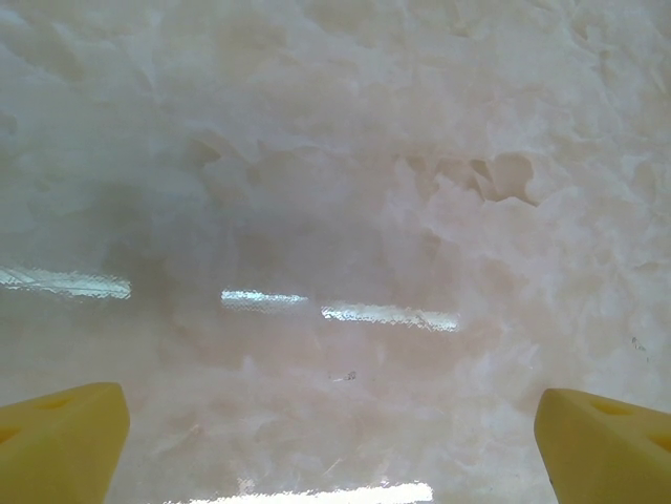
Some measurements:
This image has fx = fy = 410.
In the depth comparison of point (633, 54) and point (91, 182), the closer one is point (91, 182).
Out of point (434, 128) and point (49, 208), the one further from the camera is point (434, 128).
The distance between the lens and point (339, 302) is 7.1 inches.
The range from the camera to point (303, 450) is 6.7 inches.
Judging by eye, point (106, 160) is 6.1 inches from the camera.
A string stretched from point (303, 450) to point (49, 208) would measure 5.3 inches.
The distance separating point (106, 160) and point (91, 182) is roughly 0.4 inches.
